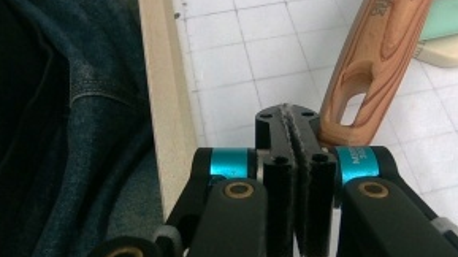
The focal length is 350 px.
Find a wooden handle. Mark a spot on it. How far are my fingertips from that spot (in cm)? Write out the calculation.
Where the fingertips would meet: at (276, 141), depth ≈ 11.2 cm
Wooden handle: at (377, 49), depth ≈ 10.8 cm
Forward = object depth - fingertip depth = 10.8 - 11.2 = -0.4 cm
Right of the fingertips ≈ 3.2 cm
Down from the fingertips ≈ -2.9 cm
Straight-line distance = √(forward² + right² + down²) = √((-0.4)² + 3.2² + (-2.9)²) = 4.3 cm
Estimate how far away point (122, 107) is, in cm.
22.9
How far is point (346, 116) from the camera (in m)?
0.13
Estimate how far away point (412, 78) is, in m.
0.14
